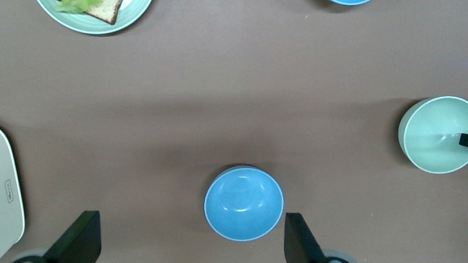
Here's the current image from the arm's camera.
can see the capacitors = No
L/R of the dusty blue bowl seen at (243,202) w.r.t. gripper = Right
